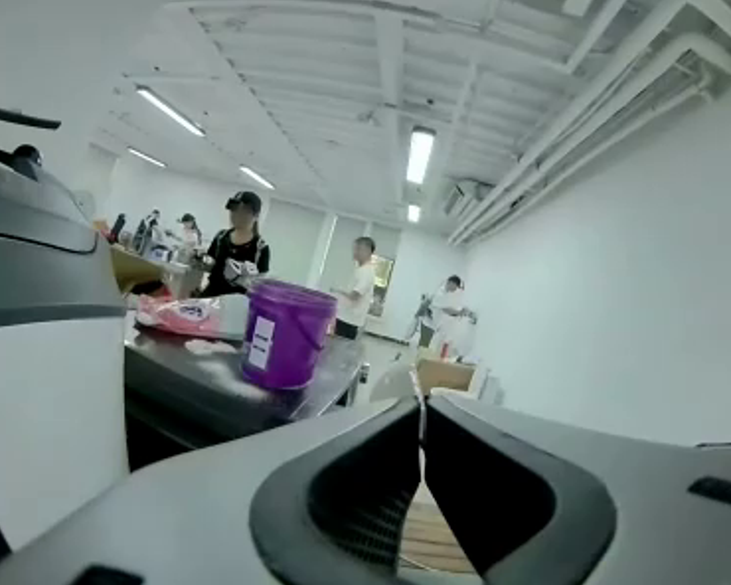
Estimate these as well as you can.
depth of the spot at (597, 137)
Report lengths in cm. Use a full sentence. The distance between the lens and the spot at (597, 137) is 149.8 cm.
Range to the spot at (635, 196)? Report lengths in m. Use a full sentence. The spot at (635, 196) appears at a camera distance of 1.260 m.
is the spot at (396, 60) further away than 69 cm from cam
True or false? true
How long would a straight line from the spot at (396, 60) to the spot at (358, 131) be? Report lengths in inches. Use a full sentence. The spot at (358, 131) lies at a distance from the spot at (396, 60) of about 60.8 in.
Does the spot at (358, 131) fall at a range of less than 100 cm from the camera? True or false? false
